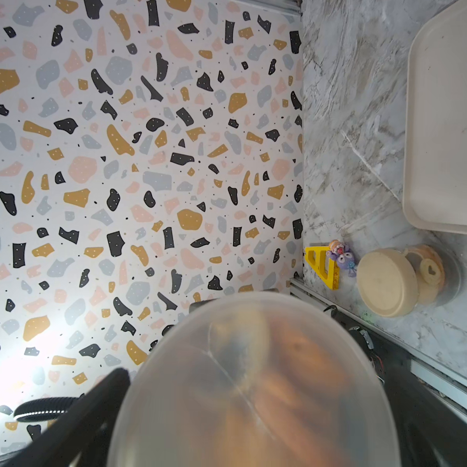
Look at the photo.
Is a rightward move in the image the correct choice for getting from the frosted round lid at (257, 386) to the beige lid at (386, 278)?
yes

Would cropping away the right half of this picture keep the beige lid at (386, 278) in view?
no

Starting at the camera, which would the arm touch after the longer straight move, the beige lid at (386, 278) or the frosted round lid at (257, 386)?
the beige lid

